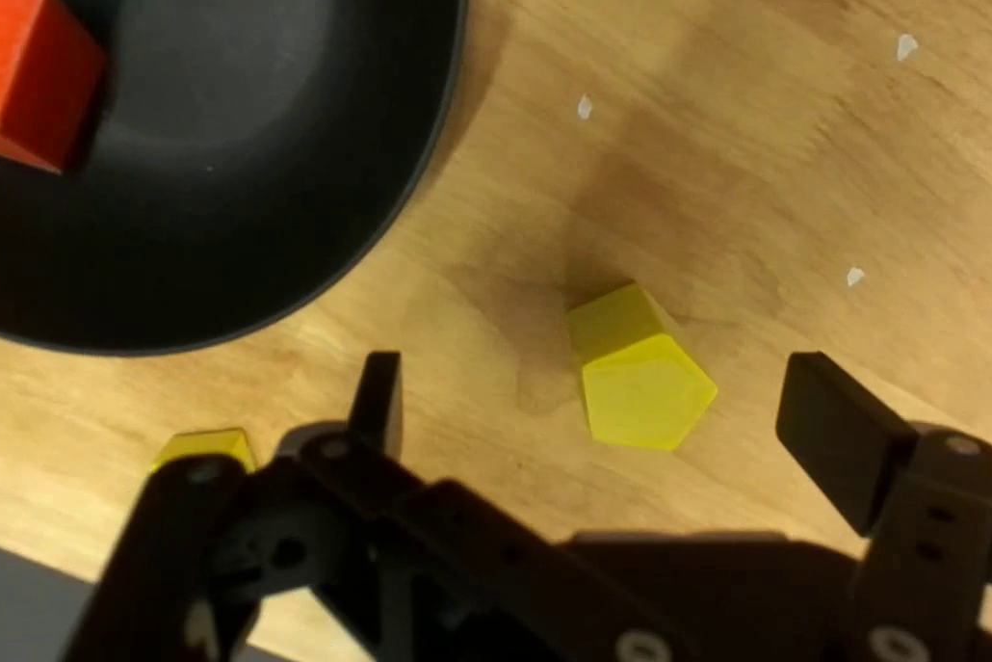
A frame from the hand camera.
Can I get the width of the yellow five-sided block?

~3.2 cm

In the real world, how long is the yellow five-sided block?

~5.2 cm

